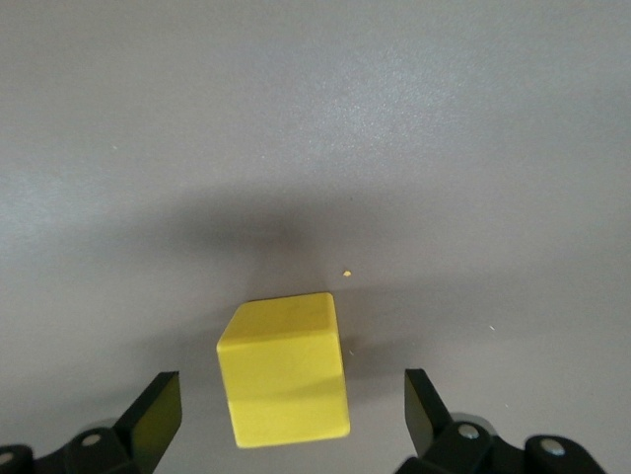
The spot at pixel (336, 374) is 1.7 in above the table.
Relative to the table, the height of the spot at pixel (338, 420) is 1.8 in.
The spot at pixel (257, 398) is 1.8 in above the table.
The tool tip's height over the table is 1.7 in.
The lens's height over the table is 7.6 in.
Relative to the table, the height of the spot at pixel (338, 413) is 1.8 in.
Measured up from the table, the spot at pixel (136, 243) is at 0.0 in.
